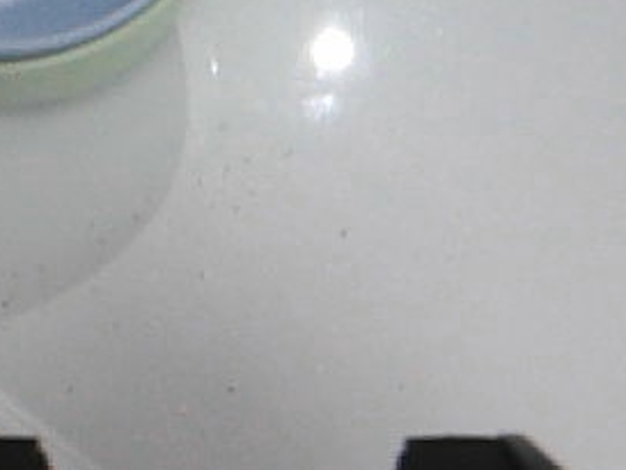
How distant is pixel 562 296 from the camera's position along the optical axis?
0.34 m

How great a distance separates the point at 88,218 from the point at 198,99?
54 millimetres

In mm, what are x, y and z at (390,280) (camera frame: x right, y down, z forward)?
(23, 14, 340)

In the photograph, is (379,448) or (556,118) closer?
(379,448)

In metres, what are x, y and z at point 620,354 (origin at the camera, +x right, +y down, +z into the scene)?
(0.088, 0.034, 0.336)

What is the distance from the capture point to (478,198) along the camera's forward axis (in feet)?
1.16

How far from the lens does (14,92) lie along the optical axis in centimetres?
32.0

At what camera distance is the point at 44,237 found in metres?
0.34

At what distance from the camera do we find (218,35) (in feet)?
1.22

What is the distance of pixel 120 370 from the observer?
1.057ft

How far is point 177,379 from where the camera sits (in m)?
0.32

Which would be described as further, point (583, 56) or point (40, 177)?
point (583, 56)

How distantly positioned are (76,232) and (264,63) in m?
0.09

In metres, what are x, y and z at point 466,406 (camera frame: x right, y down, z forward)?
(0.043, 0.049, 0.326)

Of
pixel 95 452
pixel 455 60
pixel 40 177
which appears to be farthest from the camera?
pixel 455 60

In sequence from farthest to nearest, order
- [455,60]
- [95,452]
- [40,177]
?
[455,60], [40,177], [95,452]

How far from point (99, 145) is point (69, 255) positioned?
3.9 cm

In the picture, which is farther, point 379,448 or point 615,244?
point 615,244

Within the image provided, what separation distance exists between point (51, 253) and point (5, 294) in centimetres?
1.9

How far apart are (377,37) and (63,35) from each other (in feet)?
0.39

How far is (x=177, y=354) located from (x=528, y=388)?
3.99 inches

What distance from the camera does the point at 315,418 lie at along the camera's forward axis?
12.64 inches

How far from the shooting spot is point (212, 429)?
0.32m
